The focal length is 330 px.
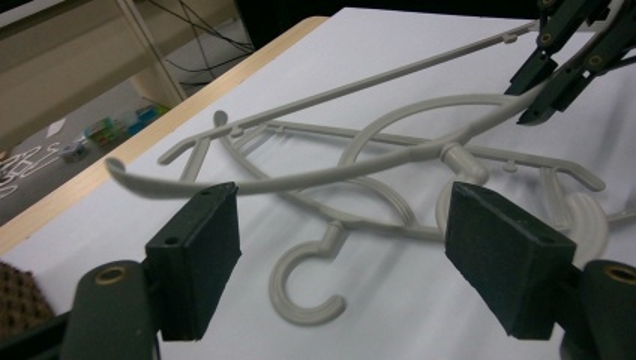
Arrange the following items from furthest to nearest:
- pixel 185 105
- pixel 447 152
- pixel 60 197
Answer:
1. pixel 185 105
2. pixel 60 197
3. pixel 447 152

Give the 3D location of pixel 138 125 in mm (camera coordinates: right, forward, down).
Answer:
(-994, 1794, -306)

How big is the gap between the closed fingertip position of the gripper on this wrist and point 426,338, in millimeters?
144

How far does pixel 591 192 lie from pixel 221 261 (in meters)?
0.287

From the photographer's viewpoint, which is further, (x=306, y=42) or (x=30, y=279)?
(x=306, y=42)

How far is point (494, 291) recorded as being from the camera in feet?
0.263

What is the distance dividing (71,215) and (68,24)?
4.242 ft

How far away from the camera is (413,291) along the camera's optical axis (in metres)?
0.228

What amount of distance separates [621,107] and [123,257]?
48.5 centimetres

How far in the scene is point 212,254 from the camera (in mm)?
81

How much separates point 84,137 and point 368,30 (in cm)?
191.4

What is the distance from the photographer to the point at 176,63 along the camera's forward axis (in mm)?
2075

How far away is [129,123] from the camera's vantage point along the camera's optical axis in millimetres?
1807

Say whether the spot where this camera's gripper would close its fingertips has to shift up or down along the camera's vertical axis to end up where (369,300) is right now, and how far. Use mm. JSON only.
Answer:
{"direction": "down", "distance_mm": 78}

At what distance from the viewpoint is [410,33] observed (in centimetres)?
48.1

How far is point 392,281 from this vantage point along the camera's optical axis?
9.28 inches

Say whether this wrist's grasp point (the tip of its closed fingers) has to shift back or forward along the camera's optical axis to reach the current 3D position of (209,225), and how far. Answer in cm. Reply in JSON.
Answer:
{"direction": "back", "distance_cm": 3.5}

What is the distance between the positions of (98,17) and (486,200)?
65.98 inches

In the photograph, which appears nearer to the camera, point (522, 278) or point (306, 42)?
point (522, 278)

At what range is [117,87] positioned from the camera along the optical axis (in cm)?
218.9

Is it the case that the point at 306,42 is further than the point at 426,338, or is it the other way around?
the point at 306,42

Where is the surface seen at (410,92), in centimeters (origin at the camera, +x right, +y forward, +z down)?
(10.9, 38.4, -10.4)

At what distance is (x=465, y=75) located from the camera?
1.254 ft

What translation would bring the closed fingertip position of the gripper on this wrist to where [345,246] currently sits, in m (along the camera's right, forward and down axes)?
(0.013, 0.149, 0.046)

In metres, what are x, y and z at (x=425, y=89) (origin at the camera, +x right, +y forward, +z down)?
(0.126, 0.382, -0.107)

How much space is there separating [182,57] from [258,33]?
87.6cm

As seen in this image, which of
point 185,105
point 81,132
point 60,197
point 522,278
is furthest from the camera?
point 81,132
